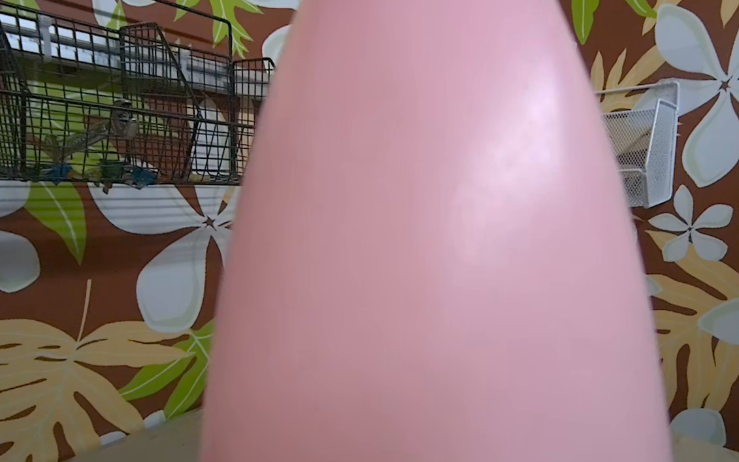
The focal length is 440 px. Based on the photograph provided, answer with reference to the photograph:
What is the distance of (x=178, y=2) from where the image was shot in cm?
56.2

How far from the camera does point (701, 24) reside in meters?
0.516

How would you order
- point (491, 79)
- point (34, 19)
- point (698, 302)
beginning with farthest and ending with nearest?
point (698, 302) → point (34, 19) → point (491, 79)

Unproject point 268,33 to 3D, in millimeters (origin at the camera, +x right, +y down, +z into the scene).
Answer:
(-126, -242, 643)

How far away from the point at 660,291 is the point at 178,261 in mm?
650

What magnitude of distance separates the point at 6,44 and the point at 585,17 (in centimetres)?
63.7

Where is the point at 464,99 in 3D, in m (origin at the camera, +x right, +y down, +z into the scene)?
(0.012, -0.014, 0.052)

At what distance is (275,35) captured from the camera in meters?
0.649

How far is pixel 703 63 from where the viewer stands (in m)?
0.516

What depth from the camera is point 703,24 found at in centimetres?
51.4

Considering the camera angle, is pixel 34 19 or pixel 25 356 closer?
pixel 34 19

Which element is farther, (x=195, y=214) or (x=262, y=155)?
(x=195, y=214)

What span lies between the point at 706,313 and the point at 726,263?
7.0 cm

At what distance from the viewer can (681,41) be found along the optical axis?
1.748 feet

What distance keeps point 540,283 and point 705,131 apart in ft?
2.093

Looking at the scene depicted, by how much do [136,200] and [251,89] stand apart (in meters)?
0.185

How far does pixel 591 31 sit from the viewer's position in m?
0.616

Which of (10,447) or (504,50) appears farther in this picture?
(10,447)

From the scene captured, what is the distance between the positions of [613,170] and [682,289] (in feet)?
2.102

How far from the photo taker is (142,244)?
0.562 m

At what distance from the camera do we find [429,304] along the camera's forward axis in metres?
0.048

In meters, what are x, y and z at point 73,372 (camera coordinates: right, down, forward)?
(-0.315, 0.148, 0.524)

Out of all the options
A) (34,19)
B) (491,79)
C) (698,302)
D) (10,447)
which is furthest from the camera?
(698,302)
